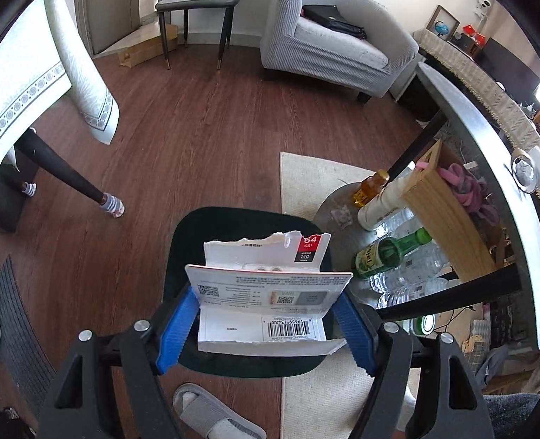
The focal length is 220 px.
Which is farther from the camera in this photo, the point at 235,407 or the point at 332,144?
the point at 332,144

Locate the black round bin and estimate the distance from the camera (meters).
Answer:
[183,235], 0.269 meters

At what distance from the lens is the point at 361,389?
444 millimetres

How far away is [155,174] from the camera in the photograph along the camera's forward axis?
61.1 centimetres

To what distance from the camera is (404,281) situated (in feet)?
1.161

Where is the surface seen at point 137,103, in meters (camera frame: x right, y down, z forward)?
(-0.599, -0.539, 0.742)

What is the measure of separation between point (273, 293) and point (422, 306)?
0.249 metres

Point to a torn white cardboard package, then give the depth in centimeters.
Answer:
[263, 292], 9.9 centimeters

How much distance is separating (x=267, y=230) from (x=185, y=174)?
44.4 cm

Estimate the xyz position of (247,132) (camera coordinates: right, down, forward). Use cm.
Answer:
(-8.3, -32.4, 75.6)

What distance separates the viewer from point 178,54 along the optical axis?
39.35 inches

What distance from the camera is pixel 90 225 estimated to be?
0.493m

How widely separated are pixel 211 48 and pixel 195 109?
0.785 m

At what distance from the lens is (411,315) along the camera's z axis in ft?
0.777

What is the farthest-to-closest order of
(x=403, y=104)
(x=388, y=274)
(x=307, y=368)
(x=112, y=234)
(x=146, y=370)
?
1. (x=403, y=104)
2. (x=112, y=234)
3. (x=388, y=274)
4. (x=307, y=368)
5. (x=146, y=370)

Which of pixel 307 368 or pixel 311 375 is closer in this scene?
pixel 307 368

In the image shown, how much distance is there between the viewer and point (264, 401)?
402 mm

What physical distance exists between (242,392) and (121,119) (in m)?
1.070

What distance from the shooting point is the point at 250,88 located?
2.950ft
